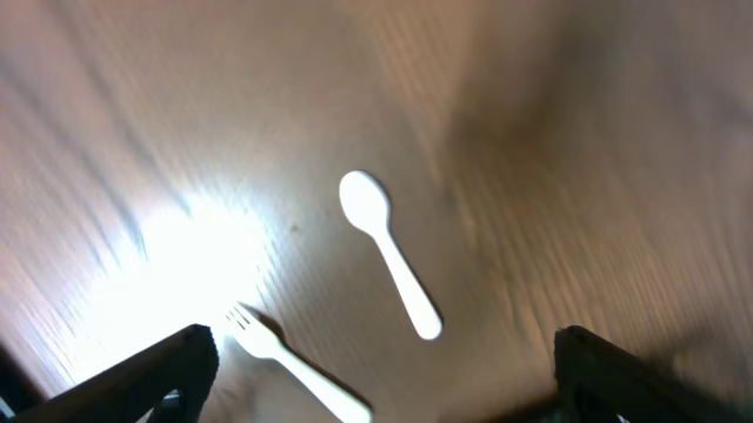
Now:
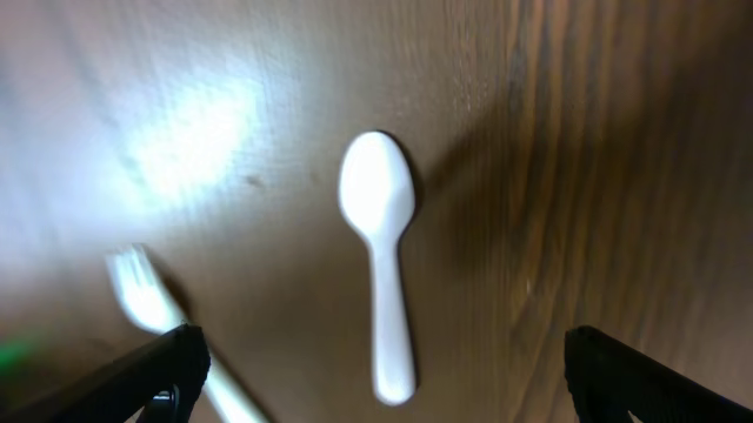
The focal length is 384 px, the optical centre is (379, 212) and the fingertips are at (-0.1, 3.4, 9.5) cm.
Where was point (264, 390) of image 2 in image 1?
[348, 379]
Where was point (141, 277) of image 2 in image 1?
[242, 323]
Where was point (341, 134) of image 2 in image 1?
[333, 182]
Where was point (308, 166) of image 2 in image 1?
[322, 206]
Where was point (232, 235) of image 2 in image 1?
[290, 268]
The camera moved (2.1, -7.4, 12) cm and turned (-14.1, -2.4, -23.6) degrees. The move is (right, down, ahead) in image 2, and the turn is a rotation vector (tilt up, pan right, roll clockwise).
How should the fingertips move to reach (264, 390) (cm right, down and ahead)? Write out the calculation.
Match in image 1: (348, 379)
Lens distortion: small
Corrected for the turn = (348, 379) rotated by (14.1, 2.4, 23.6) degrees = (324, 257)
Parallax in y = 257 - 390 = -133 px
Pixels from centre = 257 - 212 = 45 px
Depth = (focal length · move down - pixels from centre · move ahead) / parallax = (384 · (-7.4) - 45 · 12) / (-133) = (-2841.6 - 540) / (-133) = -3381.6 / (-133) = 25.4 cm
Right of the camera ≈ -7.7 cm
Down from the camera ≈ 11.9 cm
Offset = (right, down, depth) - fingertips = (-7.7, 11.9, 25.4) - (-0.1, 3.4, 9.5) = (-7.6, 8.5, 15.9) cm
Is that point where the fingertips would close? no
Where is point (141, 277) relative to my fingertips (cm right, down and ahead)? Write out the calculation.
Match in image 1: (242, 323)
Lens distortion: small
Corrected for the turn = (242, 323) rotated by (14.1, 2.4, 23.6) degrees = (249, 169)
Parallax in x = 249 - 141 = 108 px
Pixels from centre = 249 - 379 = -130 px
Depth = (focal length · move right - pixels from centre · move ahead) / parallax = (384 · 2.1 - (-130) · 12) / 108 = (806.4 - (-1560)) / 108 = 2366.4 / 108 = 21.9 cm
Right of the camera ≈ -13.7 cm
Down from the camera ≈ 3.8 cm
Offset = (right, down, depth) - fingertips = (-13.7, 3.8, 21.9) - (-0.1, 3.4, 9.5) = (-13.6, 0.4, 12.4) cm
Is that point where the fingertips would close? no
